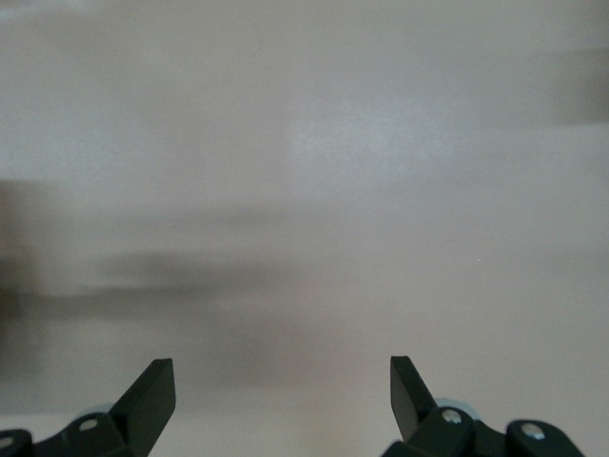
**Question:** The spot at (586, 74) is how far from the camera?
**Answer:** That's 51.2 cm.

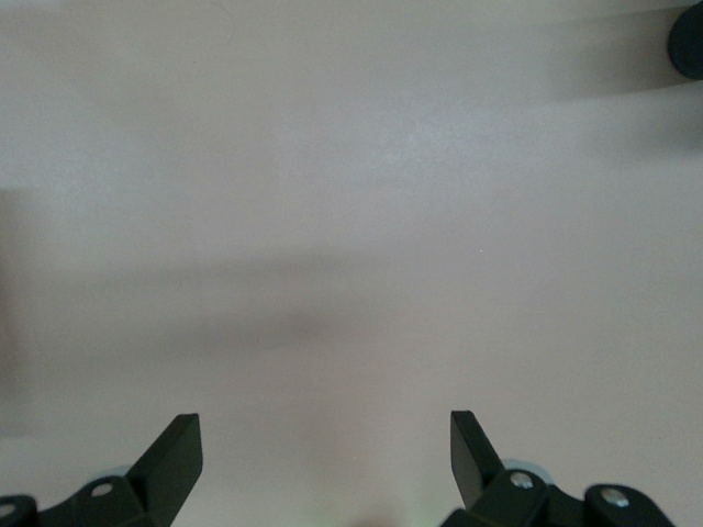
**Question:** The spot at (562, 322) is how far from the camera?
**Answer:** That's 62.0 cm.

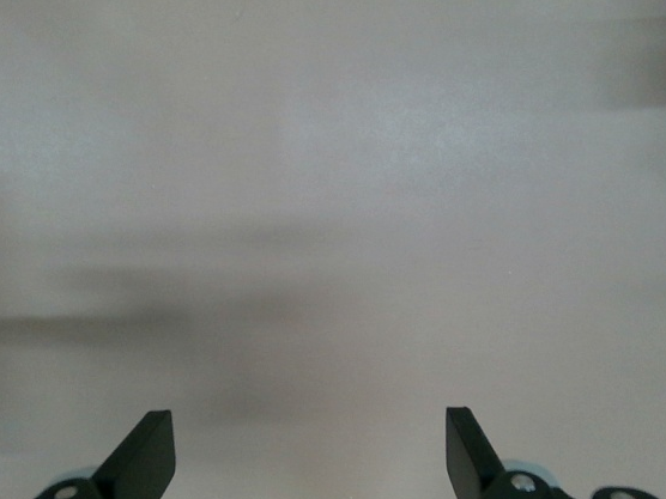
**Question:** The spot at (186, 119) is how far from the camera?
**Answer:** That's 56.0 cm.

